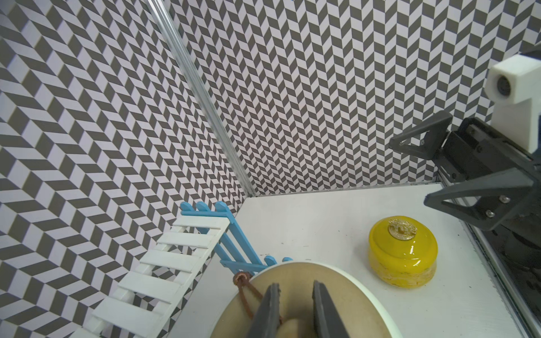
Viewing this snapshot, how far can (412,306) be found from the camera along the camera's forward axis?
36.8 centimetres

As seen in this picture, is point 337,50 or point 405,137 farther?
point 337,50

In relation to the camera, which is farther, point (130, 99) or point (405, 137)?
point (130, 99)

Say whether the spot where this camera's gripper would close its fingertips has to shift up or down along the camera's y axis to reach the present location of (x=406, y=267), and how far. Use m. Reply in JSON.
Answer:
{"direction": "down", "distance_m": 0.100}

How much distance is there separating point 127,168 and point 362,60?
625 mm

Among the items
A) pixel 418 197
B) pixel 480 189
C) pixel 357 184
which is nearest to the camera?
pixel 480 189

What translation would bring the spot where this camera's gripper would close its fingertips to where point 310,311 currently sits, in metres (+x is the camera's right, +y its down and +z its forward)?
(0.012, 0.015, 0.006)

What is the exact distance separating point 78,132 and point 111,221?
0.166 m

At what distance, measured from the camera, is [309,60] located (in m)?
0.530

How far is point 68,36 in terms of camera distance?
340mm

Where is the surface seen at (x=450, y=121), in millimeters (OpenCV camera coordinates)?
(212, -75, 247)

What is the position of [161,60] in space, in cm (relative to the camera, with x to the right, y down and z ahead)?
(-33.6, -30.3, 50.3)

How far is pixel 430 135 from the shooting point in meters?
0.267

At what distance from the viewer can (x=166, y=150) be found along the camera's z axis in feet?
1.640

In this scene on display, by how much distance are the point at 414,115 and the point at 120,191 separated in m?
0.773

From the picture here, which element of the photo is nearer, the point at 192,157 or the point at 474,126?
the point at 474,126

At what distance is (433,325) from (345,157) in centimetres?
48.1

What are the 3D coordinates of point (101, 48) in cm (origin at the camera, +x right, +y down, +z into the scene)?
(-37.6, -25.3, 38.4)

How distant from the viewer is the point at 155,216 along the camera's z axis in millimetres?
462

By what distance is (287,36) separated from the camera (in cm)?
50.6

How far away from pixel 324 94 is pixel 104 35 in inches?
20.74

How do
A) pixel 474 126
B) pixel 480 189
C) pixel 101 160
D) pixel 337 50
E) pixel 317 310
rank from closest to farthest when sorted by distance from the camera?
pixel 317 310
pixel 480 189
pixel 474 126
pixel 101 160
pixel 337 50

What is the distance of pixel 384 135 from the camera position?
0.613m

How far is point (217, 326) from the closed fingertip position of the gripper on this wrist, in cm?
5.3

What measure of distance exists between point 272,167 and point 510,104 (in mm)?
661

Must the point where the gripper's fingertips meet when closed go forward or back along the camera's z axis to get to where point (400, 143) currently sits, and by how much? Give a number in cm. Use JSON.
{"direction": "forward", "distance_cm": 16.6}

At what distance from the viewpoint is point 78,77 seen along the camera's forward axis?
1.146 feet
